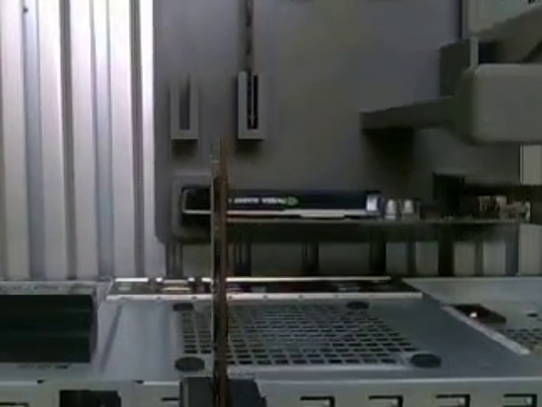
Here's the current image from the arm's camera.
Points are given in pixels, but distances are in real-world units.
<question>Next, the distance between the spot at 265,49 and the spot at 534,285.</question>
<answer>20.3 centimeters</answer>
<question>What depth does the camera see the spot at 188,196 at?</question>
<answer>30.9 centimeters</answer>
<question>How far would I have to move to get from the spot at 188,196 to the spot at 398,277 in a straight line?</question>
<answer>14.7 centimeters</answer>
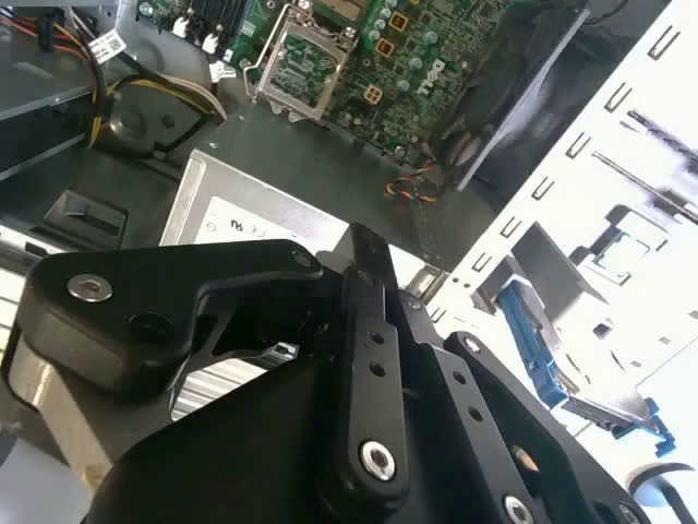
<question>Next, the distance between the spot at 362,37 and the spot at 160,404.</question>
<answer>29.6 centimeters</answer>
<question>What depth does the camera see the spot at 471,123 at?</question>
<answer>23.3 centimeters</answer>
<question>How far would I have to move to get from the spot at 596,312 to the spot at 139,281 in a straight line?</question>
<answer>26.7 centimeters</answer>
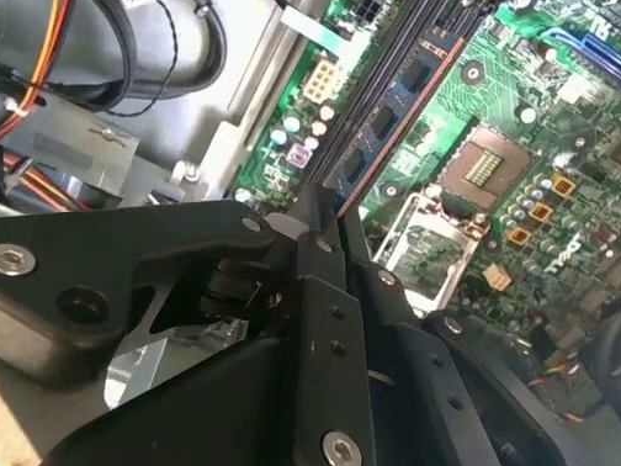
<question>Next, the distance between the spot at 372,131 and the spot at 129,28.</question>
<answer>13.6 centimeters</answer>
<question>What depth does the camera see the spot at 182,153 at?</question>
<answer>27.9 centimeters</answer>
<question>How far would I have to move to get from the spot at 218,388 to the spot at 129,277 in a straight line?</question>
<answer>2.2 centimeters</answer>
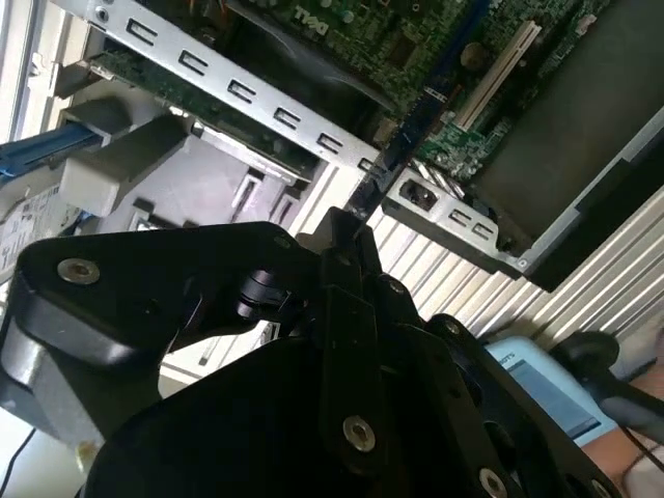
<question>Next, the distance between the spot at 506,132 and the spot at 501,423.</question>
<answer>30.7 centimeters</answer>
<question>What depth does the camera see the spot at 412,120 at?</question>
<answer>13.8 centimeters</answer>
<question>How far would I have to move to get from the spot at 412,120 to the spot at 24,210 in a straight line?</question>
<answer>26.4 centimeters</answer>
